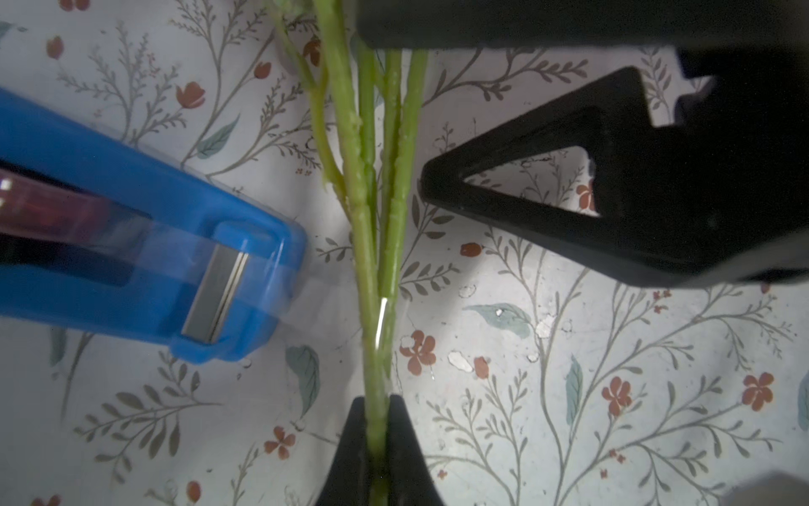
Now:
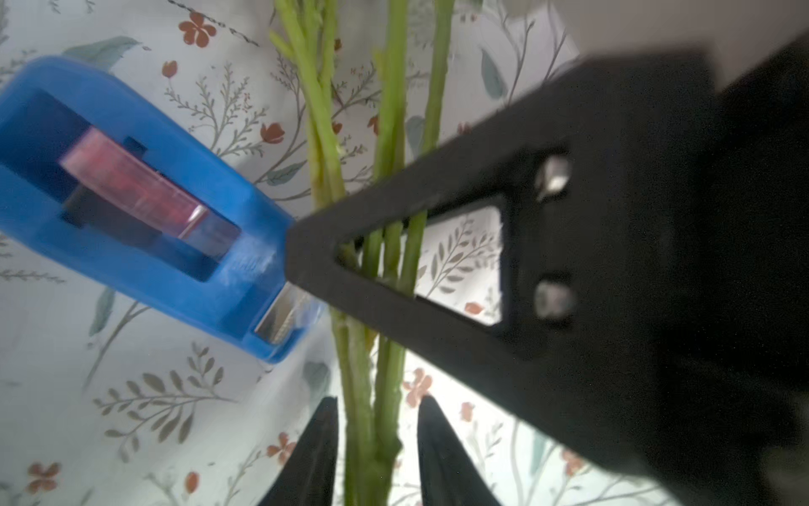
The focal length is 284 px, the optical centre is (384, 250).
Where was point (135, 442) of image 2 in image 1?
[126, 462]
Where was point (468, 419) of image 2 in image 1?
[484, 375]
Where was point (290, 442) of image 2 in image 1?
[287, 434]
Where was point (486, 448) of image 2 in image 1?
[510, 403]
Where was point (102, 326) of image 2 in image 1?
[61, 353]
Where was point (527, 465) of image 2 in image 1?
[563, 411]
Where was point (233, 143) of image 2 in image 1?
[149, 118]
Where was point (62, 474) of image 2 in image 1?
[64, 503]
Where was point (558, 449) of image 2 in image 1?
[599, 387]
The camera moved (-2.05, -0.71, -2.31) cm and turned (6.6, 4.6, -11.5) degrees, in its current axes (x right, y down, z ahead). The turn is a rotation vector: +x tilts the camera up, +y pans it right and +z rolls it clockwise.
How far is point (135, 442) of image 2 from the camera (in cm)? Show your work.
Match in image 1: (126, 462)
Lens distortion: small, but non-square pixels can throw off triangulation
Estimated depth ≈ 11.4 cm
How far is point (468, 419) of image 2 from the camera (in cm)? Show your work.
Match in image 1: (484, 375)
Lens distortion: small, but non-square pixels can throw off triangulation
Estimated depth ≈ 14.2 cm
